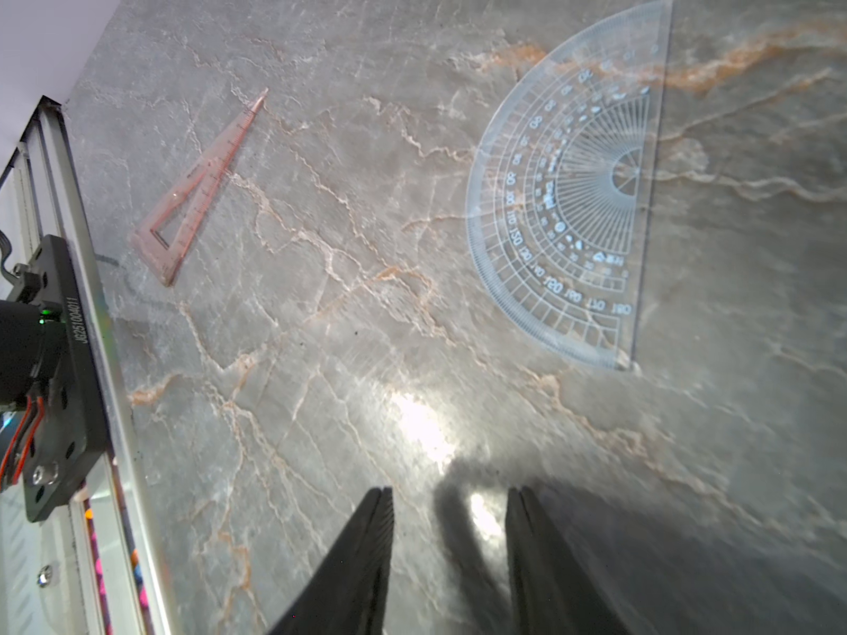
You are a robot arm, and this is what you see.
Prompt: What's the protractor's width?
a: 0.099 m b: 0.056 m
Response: b

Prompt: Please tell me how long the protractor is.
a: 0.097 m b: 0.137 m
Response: a

